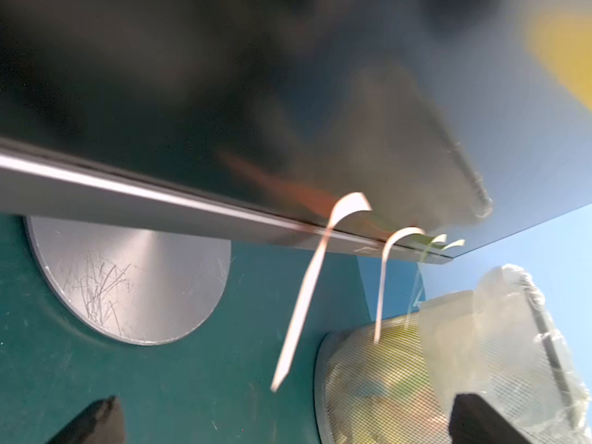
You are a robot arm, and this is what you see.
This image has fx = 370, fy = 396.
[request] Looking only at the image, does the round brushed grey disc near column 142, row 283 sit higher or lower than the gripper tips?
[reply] Higher
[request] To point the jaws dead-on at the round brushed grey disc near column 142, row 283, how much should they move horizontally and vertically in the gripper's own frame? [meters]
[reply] Left by 0.115 metres and down by 0.102 metres
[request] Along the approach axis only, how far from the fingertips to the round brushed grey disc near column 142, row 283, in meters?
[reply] 0.159 metres
